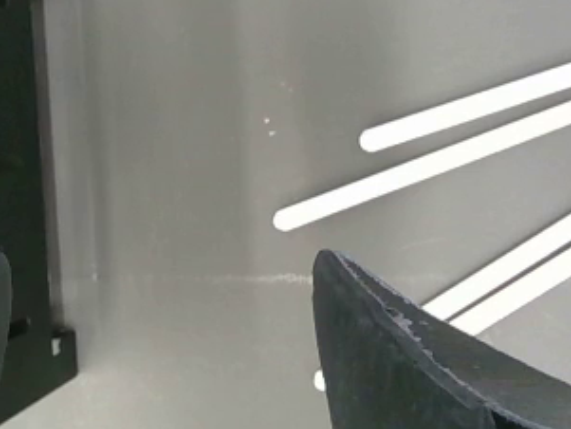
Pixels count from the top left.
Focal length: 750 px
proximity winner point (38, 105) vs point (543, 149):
Point (543, 149).
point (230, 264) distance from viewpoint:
30 centimeters.
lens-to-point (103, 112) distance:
30 centimeters.
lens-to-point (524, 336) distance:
27 centimeters.
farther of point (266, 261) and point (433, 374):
Point (266, 261).
